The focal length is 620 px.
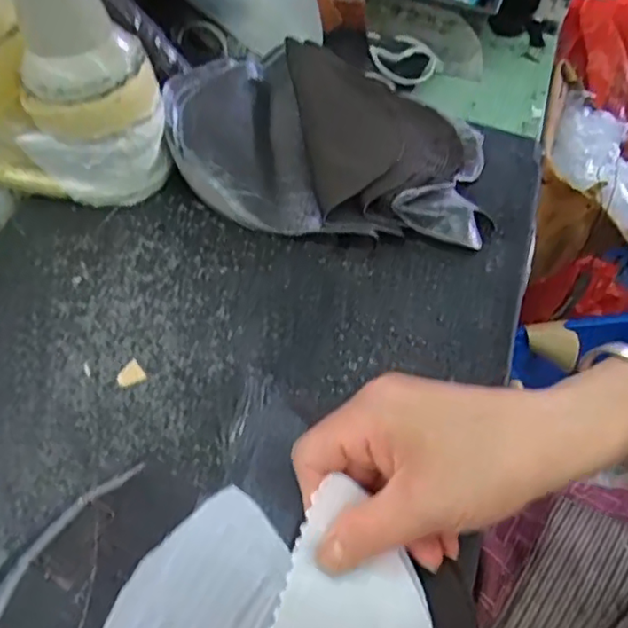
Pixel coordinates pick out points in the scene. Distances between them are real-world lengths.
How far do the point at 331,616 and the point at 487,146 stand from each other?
12.89 inches

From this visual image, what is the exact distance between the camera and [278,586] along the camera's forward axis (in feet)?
0.806

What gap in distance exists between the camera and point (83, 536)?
0.253 meters

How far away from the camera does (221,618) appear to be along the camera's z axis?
23.5cm

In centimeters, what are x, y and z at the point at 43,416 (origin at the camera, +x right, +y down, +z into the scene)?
(-13.0, 4.9, 30.1)

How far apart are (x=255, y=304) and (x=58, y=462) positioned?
0.421 ft

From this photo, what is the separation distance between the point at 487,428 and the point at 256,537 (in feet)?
0.345

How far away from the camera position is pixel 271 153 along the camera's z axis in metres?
0.414

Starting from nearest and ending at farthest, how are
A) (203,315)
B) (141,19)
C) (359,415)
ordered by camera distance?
(359,415) < (203,315) < (141,19)

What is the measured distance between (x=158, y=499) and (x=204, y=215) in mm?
185

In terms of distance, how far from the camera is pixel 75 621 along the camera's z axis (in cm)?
23.2

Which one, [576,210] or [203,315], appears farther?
[576,210]

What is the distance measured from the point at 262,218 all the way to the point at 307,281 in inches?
2.19

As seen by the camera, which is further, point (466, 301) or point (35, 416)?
point (466, 301)

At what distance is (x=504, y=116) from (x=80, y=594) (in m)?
0.460

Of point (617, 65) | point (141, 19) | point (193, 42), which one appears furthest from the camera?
point (617, 65)

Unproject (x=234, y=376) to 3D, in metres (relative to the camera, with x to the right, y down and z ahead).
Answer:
(-0.041, 0.032, 0.321)

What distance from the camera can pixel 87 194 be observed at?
0.379 metres

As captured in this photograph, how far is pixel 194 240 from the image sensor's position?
1.235 ft

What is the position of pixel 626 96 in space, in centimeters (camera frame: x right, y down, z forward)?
(33.7, -23.4, 66.8)

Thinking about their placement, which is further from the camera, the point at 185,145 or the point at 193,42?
the point at 193,42

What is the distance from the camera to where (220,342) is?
333 millimetres

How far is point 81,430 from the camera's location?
0.298 metres
